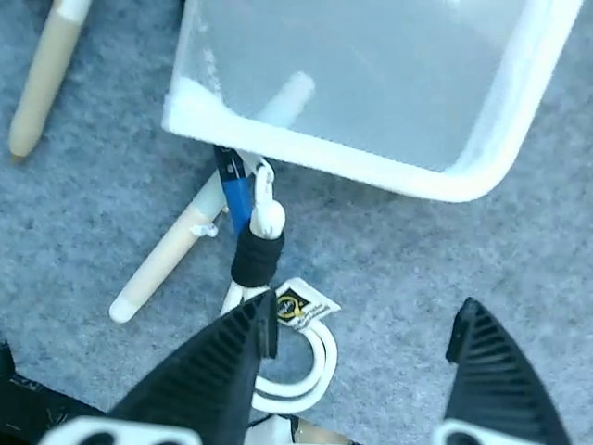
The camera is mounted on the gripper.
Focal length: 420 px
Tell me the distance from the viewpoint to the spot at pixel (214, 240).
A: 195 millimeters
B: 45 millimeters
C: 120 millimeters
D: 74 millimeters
A
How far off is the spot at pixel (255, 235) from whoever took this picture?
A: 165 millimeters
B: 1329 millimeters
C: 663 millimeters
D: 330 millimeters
A
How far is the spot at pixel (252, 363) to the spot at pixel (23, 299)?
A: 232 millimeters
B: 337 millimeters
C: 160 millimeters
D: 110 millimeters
C
